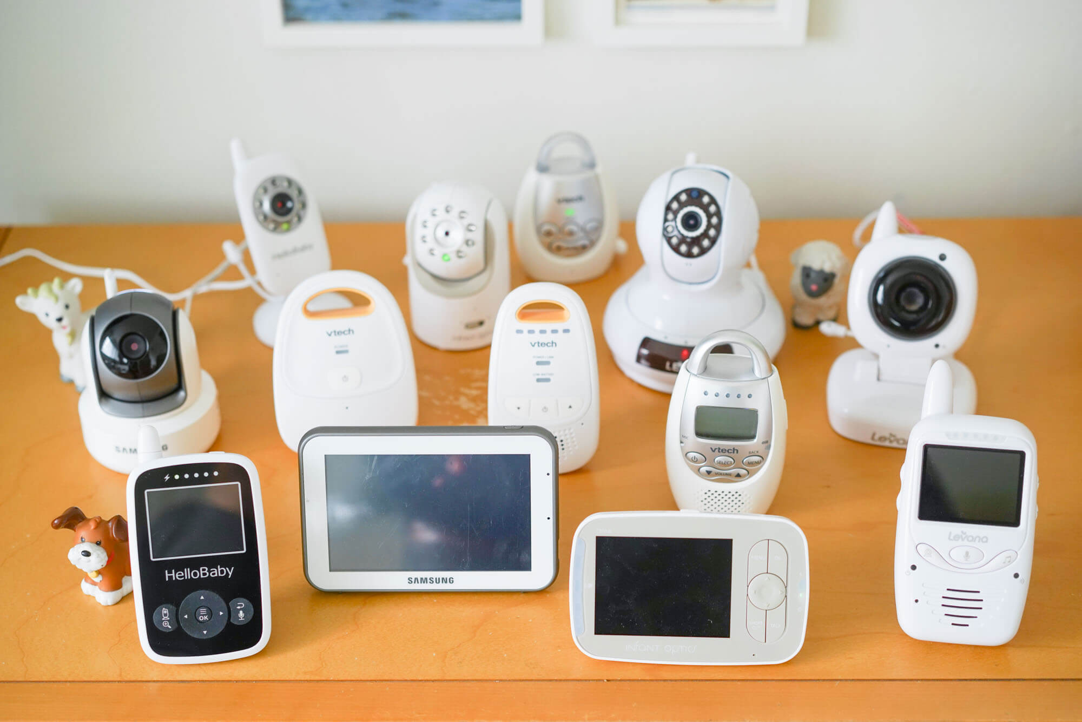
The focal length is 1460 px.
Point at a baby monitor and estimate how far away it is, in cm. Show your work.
Position in the image: (963, 522)
Edges: (950, 366), (963, 643)
Size in the image = sqrt((963 - 950)^2 + (643 - 366)^2) = 277 px
Actual size ≈ 14.5 cm
Distance = focal length * actual size / size in the image = 1460 * 14.5 / 277 = 76.4 cm
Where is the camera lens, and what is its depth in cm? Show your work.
Position in the image: (912, 297)
Edges: (871, 306), (953, 289)
Size in the image = sqrt((953 - 871)^2 + (306 - 289)^2) = 84 px
Actual size ≈ 5.2 cm
Distance = focal length * actual size / size in the image = 1460 * 5.2 / 84 = 90.4 cm
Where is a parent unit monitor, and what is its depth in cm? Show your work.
Position in the image: (428, 506)
Edges: (301, 506), (554, 509)
Size in the image = sqrt((554 - 301)^2 + (509 - 506)^2) = 253 px
Actual size ≈ 13.8 cm
Distance = focal length * actual size / size in the image = 1460 * 13.8 / 253 = 79.6 cm
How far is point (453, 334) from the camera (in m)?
1.011
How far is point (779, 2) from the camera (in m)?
1.108
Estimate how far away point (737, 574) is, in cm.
76.5
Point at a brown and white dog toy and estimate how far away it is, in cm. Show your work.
Position in the image: (99, 554)
Edges: (77, 506), (119, 599)
Size in the image = sqrt((119 - 77)^2 + (599 - 506)^2) = 102 px
Actual size ≈ 5.5 cm
Distance = focal length * actual size / size in the image = 1460 * 5.5 / 102 = 78.7 cm
